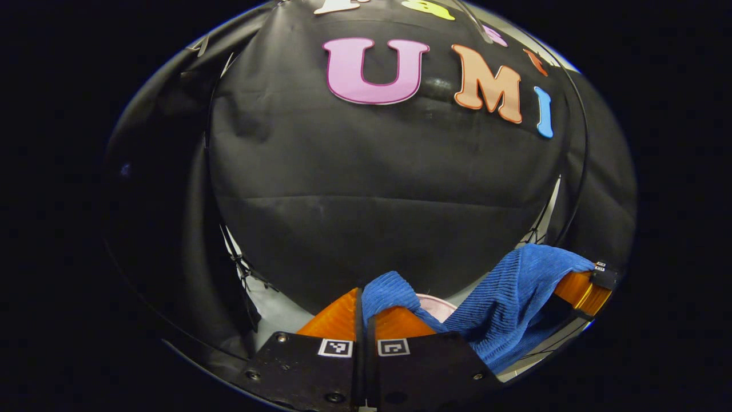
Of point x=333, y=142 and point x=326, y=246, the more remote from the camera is point x=326, y=246.
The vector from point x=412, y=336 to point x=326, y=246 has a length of 0.476 m.
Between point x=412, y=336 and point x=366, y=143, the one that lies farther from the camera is point x=366, y=143.
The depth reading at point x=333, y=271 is 0.566 m.
